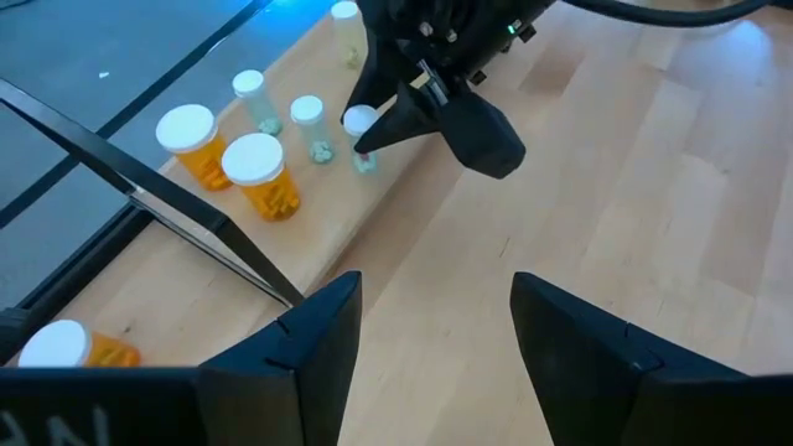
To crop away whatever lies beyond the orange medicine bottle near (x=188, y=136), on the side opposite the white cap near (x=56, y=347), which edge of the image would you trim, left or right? Right
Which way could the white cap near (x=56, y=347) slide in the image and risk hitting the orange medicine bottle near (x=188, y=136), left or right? Right
